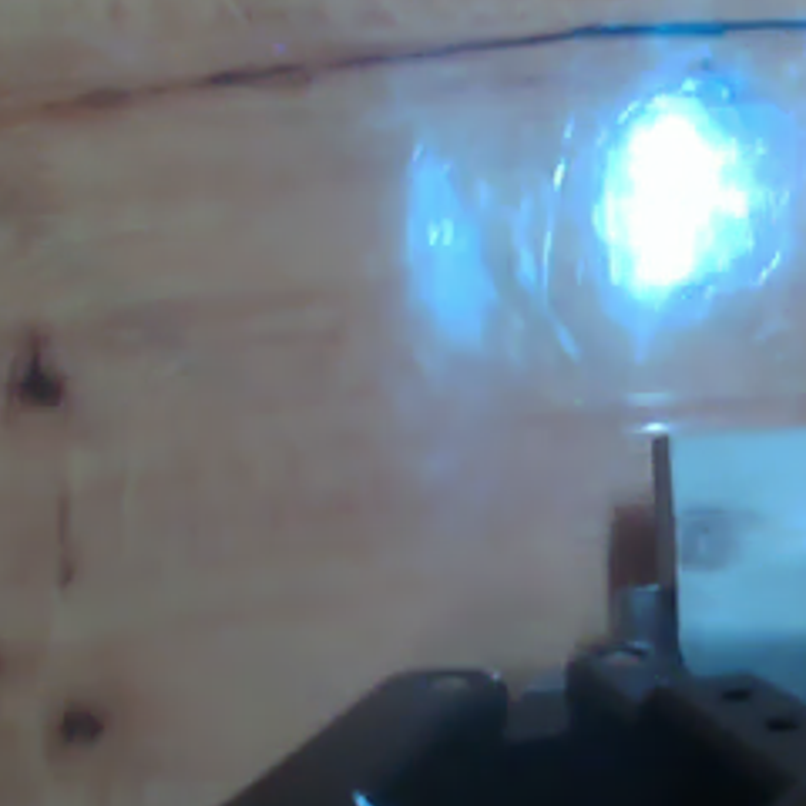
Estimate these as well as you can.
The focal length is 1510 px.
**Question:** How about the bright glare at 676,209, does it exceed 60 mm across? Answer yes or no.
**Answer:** no

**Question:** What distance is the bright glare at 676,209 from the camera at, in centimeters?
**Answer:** 32.9 cm

